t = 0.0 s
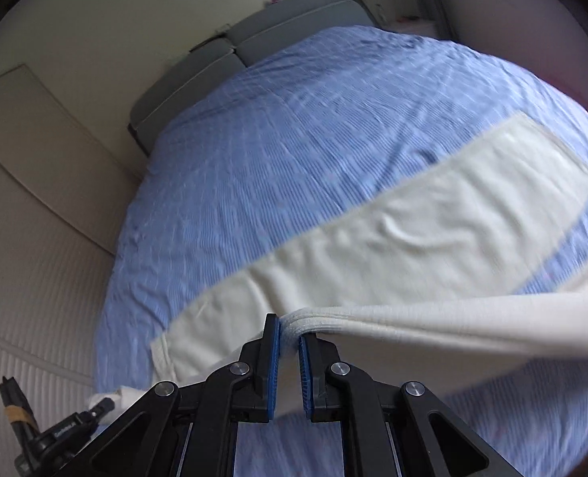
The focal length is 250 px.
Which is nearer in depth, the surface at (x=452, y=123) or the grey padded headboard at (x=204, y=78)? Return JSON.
{"estimate": "surface at (x=452, y=123)"}
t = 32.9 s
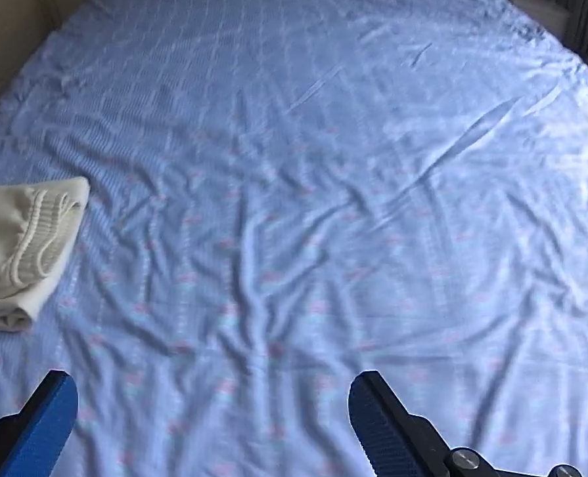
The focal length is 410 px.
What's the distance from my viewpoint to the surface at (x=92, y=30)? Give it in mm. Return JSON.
{"estimate_mm": 1033}
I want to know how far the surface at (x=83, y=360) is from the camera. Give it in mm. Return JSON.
{"estimate_mm": 418}
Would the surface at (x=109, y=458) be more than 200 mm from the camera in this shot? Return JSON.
{"estimate": true}
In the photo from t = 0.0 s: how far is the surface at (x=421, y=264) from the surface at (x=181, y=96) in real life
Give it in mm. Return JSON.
{"estimate_mm": 1668}
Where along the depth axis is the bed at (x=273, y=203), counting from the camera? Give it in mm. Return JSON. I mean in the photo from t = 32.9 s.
{"estimate_mm": 547}
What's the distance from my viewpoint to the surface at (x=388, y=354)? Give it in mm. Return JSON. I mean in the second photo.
{"estimate_mm": 417}
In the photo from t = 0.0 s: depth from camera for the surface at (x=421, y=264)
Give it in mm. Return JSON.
{"estimate_mm": 286}
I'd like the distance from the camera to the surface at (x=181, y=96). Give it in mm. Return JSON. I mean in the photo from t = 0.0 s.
{"estimate_mm": 1304}
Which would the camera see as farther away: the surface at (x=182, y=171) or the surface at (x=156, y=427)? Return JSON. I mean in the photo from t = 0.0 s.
{"estimate": "surface at (x=182, y=171)"}
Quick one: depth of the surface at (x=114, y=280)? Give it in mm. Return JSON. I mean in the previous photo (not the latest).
{"estimate_mm": 725}
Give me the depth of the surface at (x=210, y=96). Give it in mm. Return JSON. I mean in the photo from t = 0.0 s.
{"estimate_mm": 1159}
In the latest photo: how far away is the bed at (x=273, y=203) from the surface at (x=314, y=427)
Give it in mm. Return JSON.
{"estimate_mm": 295}
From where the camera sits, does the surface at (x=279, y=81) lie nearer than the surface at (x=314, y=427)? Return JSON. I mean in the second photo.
{"estimate": false}
